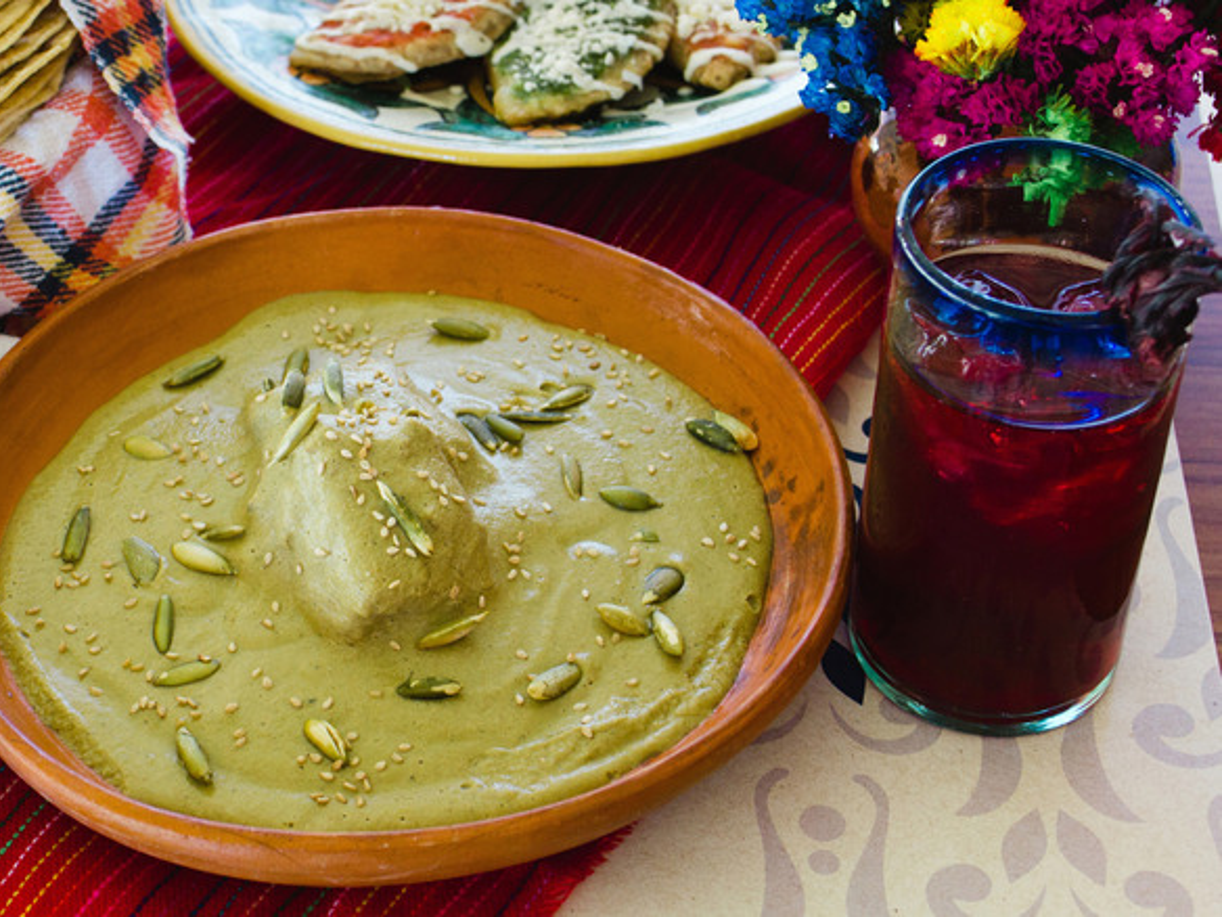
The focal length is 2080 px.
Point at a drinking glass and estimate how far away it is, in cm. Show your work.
Pixel: (1009, 440)
Endpoints: (980, 729), (1038, 139)
Size in the image = sqrt((1038 - 980)**2 + (729 - 139)**2) = 593 px
Real size ~ 13.3 cm
Depth = focal length * real size / size in the image = 2080 * 13.3 / 593 = 46.7 cm
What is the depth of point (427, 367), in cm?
56.8
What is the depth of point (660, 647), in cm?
49.4
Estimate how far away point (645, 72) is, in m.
0.655
